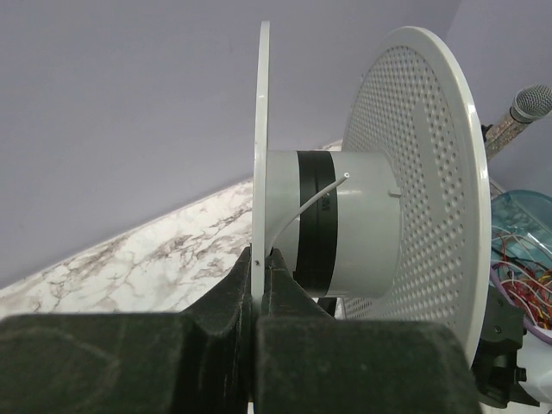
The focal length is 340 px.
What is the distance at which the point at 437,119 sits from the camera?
12.1cm

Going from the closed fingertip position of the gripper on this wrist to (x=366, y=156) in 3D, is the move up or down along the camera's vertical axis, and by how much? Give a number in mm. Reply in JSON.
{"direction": "up", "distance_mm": 45}

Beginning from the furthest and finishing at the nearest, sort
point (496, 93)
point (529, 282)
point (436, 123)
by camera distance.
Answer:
point (496, 93) → point (529, 282) → point (436, 123)

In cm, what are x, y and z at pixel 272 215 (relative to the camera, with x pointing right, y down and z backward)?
(-0.3, 0.2, -14.8)

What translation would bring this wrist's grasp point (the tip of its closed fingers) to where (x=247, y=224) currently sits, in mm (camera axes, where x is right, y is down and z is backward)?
(-62, 11, -589)

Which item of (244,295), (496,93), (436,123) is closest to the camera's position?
(244,295)

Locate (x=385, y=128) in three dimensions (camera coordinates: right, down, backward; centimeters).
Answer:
(5.3, -4.1, -16.6)

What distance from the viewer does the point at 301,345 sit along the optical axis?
0.03 meters

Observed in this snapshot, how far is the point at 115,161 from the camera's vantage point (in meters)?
0.59

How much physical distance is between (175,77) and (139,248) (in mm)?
364

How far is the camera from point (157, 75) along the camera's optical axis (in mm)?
517

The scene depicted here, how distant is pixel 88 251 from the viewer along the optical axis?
0.70 meters

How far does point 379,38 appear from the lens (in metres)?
0.69

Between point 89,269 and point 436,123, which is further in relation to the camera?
point 89,269

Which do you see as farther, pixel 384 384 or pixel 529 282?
pixel 529 282

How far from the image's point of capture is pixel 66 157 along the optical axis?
53.8cm

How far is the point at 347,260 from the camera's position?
152 mm

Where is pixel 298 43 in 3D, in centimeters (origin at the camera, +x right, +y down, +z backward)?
(3.7, -30.2, -60.6)

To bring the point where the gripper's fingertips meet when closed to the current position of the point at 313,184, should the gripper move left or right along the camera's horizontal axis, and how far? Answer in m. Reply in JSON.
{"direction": "right", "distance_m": 0.022}

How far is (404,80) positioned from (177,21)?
1.436ft

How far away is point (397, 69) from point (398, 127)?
0.090ft

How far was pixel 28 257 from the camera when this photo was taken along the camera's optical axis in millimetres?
649

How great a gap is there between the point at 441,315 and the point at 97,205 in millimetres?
667

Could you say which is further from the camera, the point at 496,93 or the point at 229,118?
the point at 496,93

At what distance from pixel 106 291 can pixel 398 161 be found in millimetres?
664

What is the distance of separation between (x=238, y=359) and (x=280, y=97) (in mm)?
673

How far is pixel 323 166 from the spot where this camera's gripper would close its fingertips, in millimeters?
48
